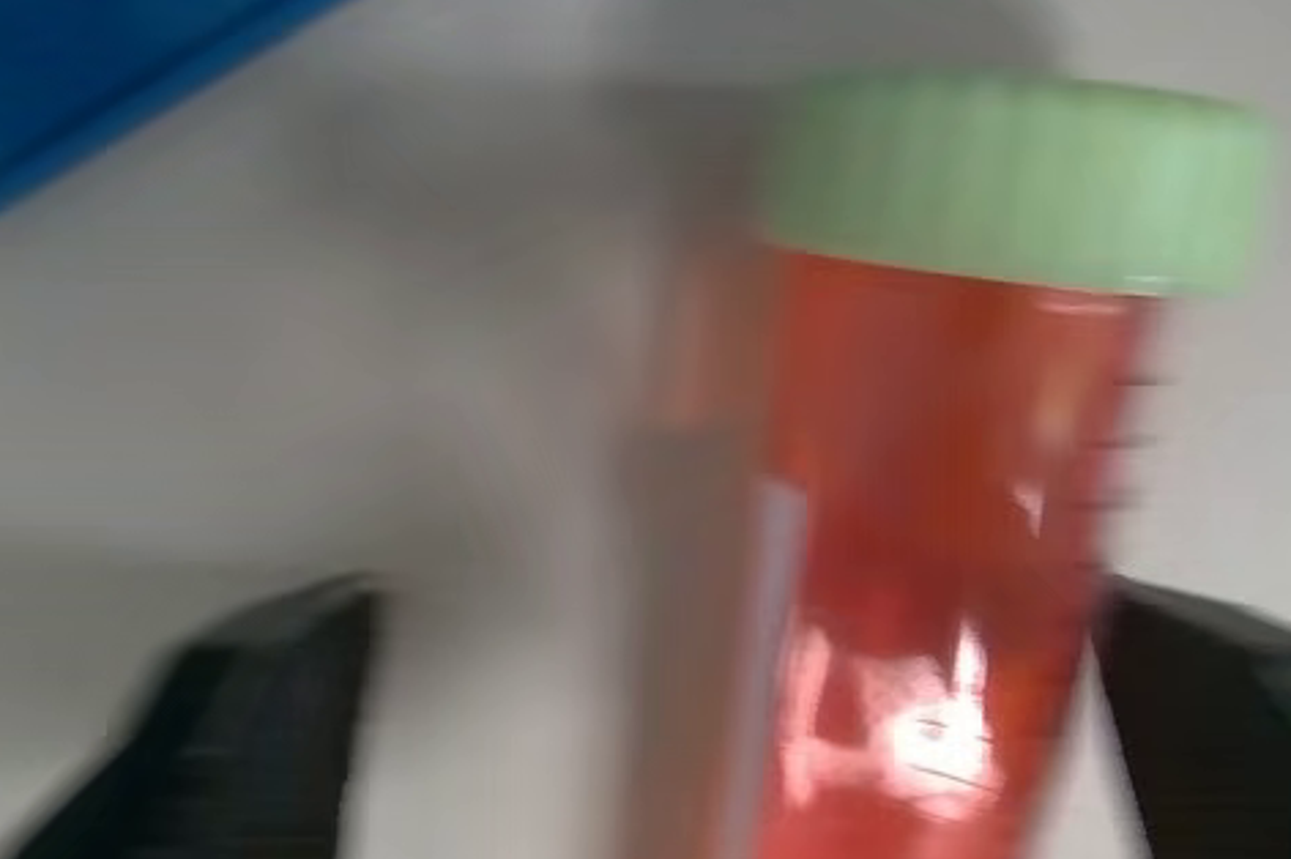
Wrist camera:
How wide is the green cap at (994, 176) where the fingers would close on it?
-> 15 millimeters
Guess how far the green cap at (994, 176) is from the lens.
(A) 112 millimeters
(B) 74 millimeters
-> B
